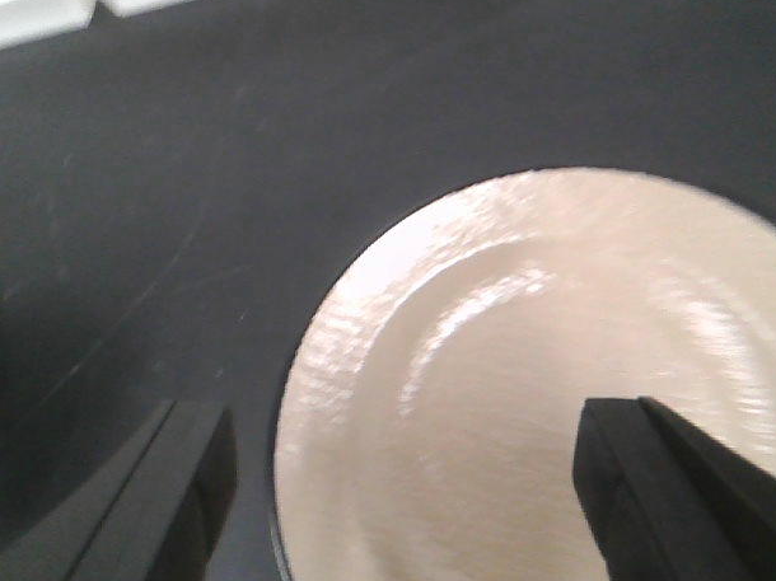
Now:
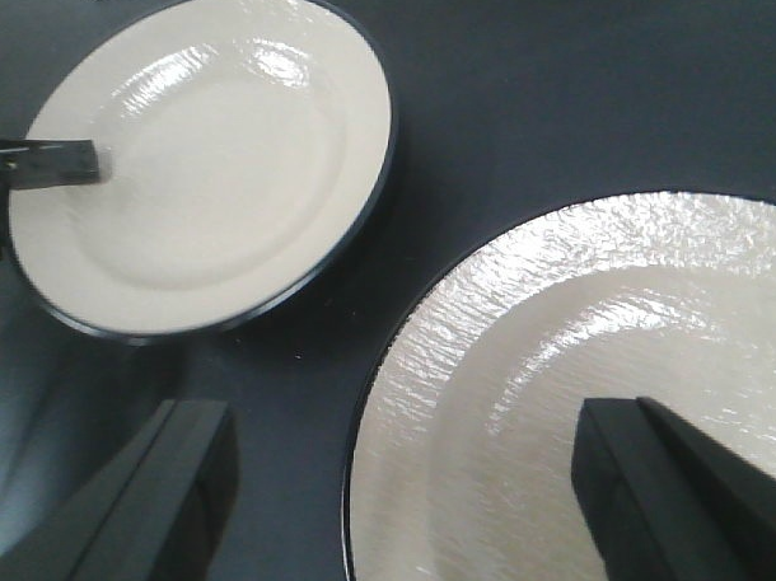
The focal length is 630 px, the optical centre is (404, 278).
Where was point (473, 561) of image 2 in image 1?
[400, 532]
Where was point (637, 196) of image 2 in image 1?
[507, 178]
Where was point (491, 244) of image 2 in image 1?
[380, 240]
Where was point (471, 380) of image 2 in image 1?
[379, 368]
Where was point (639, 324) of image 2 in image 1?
[521, 294]
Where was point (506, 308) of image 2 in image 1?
[404, 296]
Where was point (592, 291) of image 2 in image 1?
[477, 271]
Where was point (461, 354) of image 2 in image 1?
[367, 345]
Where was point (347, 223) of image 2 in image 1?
hidden
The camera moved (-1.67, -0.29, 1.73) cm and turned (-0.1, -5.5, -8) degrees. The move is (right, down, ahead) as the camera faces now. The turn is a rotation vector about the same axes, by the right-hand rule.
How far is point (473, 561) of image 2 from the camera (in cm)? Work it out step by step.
In image 1: (400, 532)
Lens distortion: small
With the camera's turn undone = (400, 532) rotated by (0.1, 5.5, 8) degrees = (425, 532)
Shift in x = 425 - 473 = -48 px
Pixels from centre = 425 - 404 = 21 px
Depth = (focal length * move right - pixels from centre * move ahead) / shift = (630 * (-1.67) - 21 * 1.73) / (-48) = (-1052.1 - 36.33) / (-48) = -1088.43 / (-48) = 22.7 cm
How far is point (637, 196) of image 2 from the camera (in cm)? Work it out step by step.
In image 1: (507, 178)
Lens distortion: small
With the camera's turn undone = (507, 178) rotated by (0.1, 5.5, 8) degrees = (584, 195)
Shift in x = 584 - 637 = -53 px
Pixels from centre = 584 - 404 = 180 px
Depth = (focal length * move right - pixels from centre * move ahead) / shift = (630 * (-1.67) - 180 * 1.73) / (-53) = (-1052.1 - 311.4) / (-53) = -1363.5 / (-53) = 25.7 cm
